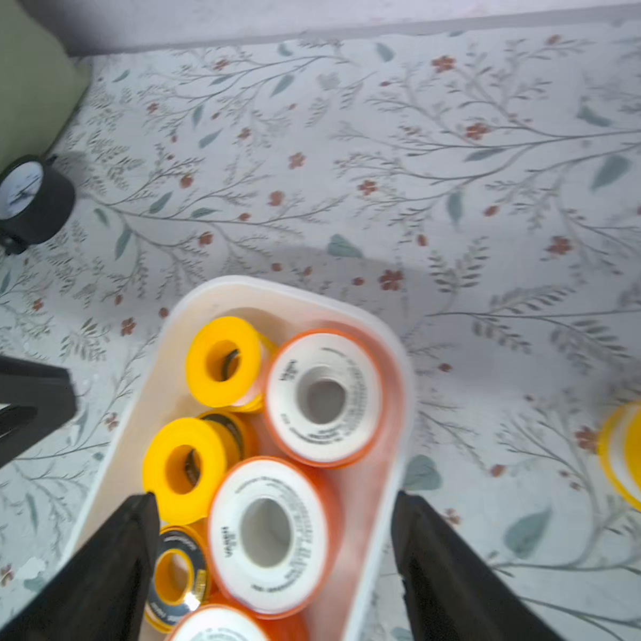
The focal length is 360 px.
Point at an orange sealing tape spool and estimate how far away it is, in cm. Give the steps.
Pixel: (275, 515)
Opposite edges: (208, 518), (335, 559)
Apparent span = √((335 - 208)² + (559 - 518)²) = 133 px
Physical span ≈ 7.4 cm
Distance = focal length × physical span / apparent span = 360 × 7.4 / 133 = 20.0 cm
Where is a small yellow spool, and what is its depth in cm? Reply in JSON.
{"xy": [229, 352], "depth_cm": 26.3}
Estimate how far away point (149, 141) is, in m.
0.416
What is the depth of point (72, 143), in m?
0.465
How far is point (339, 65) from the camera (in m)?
0.359
